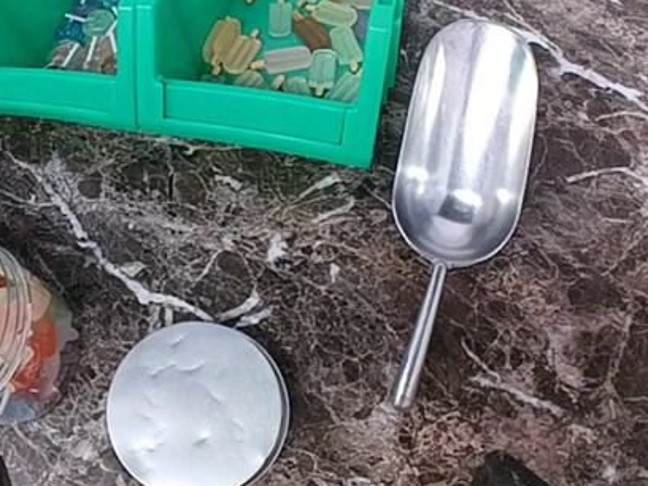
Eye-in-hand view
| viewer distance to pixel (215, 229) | 27.4 cm |
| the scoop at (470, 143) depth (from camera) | 23.1 cm |
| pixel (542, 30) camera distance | 31.4 cm |
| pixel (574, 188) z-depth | 27.3 cm |
